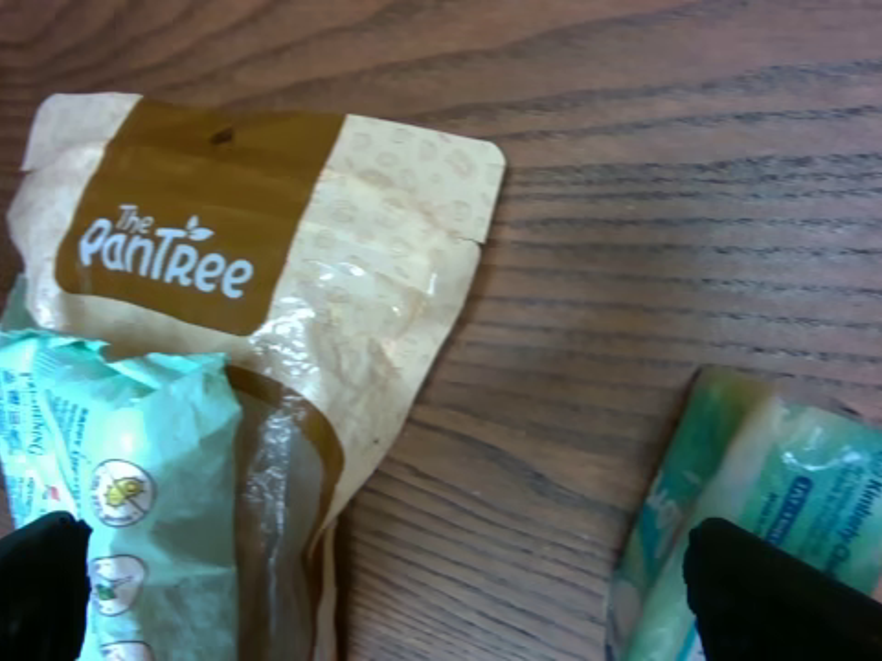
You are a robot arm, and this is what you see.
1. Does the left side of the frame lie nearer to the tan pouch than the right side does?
yes
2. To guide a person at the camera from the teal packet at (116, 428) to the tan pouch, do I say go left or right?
right
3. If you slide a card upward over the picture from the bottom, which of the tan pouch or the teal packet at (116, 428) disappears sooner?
the teal packet
